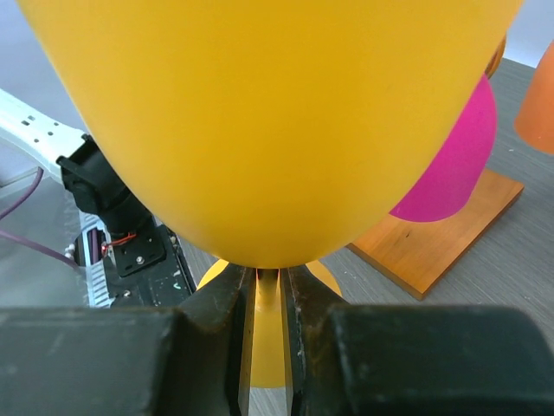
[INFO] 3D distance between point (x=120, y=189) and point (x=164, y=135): 44.0 cm
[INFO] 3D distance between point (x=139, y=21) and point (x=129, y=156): 2.9 cm
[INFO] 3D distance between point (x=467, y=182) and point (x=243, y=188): 20.8 cm
